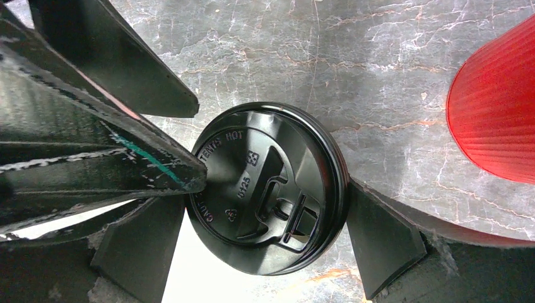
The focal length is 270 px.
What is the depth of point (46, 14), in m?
0.120
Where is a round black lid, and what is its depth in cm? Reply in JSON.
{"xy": [268, 209], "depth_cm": 12.8}
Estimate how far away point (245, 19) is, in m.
0.240
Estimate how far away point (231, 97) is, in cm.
24.6
